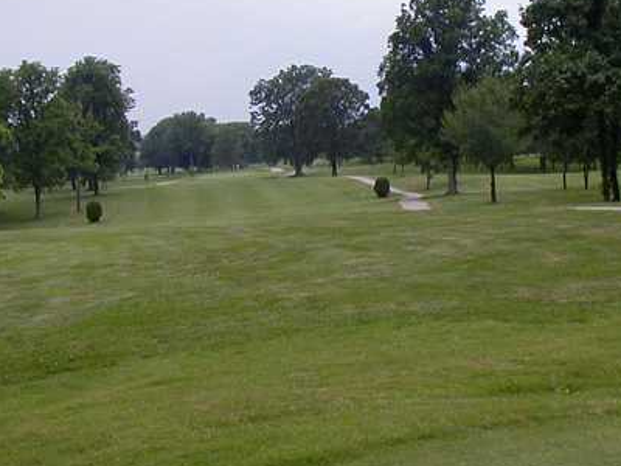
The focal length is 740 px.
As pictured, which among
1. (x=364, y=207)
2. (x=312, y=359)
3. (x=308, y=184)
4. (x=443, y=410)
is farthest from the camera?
(x=308, y=184)

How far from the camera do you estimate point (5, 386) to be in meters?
11.3

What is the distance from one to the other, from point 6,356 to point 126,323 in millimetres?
2097

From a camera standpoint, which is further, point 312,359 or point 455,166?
point 455,166

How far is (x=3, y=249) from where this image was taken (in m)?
22.9

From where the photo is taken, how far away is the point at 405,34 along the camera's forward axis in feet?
162

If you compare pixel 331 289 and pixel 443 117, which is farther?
pixel 443 117

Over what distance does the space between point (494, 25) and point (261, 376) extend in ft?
144

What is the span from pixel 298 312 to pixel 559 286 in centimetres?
503

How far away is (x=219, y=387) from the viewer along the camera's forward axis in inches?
377

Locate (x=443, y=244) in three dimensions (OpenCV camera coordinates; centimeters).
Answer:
(345, 30, 1918)

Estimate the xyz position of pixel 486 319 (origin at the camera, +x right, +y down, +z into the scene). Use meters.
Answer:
(3.02, 1.48, 12.65)

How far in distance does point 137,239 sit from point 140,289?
7478mm

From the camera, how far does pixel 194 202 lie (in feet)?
201

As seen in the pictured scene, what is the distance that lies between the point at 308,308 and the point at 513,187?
43520 millimetres

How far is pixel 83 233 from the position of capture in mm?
27170

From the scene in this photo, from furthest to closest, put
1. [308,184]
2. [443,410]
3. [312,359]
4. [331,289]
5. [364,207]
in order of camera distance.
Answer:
[308,184], [364,207], [331,289], [312,359], [443,410]

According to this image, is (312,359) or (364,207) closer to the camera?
(312,359)

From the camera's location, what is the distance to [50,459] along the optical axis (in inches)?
287

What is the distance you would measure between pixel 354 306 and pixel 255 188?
5736 cm

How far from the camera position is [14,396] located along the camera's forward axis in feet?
34.4

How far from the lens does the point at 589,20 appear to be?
32.7 meters

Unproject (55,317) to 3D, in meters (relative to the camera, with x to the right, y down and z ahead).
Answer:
(-4.87, 1.62, 14.46)
